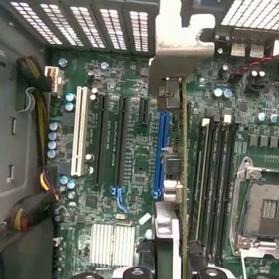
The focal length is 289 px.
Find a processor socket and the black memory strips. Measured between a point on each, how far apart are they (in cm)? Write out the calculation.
Processor socket: at (269, 203), depth: about 29.6 cm
Black memory strips: at (211, 182), depth: about 29.3 cm
Offset across the image: about 6.5 cm
Depth offset = 29.6 - 29.3 = 0.3 cm
Distance = sqrt(offset across the image^2 + depth offset^2) = sqrt(6.5^2 + 0.3^2) = 6.5 cm
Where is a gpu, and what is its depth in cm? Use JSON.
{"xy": [167, 232], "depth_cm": 13.5}
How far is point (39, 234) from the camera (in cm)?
24.8
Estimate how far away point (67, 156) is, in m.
0.292
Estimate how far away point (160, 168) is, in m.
0.286
